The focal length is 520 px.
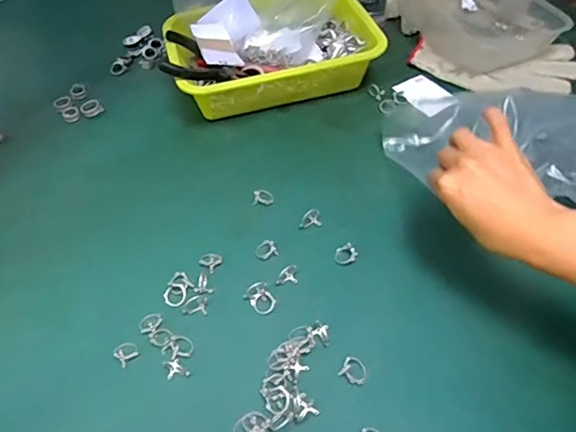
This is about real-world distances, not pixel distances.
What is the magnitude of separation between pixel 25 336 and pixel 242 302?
0.212 meters

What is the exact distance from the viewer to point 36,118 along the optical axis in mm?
682

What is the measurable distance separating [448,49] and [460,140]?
14.27 inches

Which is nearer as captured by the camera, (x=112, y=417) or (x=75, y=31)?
(x=112, y=417)

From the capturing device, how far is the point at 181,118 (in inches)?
27.01

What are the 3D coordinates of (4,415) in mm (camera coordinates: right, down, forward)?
(-239, 169, 419)

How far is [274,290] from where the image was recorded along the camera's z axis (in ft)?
1.665

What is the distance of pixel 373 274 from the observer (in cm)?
52.2

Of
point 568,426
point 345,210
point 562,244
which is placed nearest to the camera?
point 562,244

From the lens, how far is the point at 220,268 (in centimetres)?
53.1

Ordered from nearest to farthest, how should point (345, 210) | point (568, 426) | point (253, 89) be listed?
point (568, 426) < point (345, 210) < point (253, 89)

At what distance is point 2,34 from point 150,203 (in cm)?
48.4

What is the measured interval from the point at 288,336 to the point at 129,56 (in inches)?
20.61

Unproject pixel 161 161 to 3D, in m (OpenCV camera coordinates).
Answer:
(-0.163, -0.070, 0.650)

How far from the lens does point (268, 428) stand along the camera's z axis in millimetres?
423

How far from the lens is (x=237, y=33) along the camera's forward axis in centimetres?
71.4

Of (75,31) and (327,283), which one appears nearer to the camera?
(327,283)

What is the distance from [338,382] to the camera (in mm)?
452

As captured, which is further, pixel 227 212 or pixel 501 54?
pixel 501 54

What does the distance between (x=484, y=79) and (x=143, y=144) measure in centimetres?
45.2

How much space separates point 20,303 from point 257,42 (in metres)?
0.454

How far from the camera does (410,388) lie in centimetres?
45.2

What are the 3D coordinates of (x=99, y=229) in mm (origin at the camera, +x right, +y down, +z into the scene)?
(-222, 16, 589)
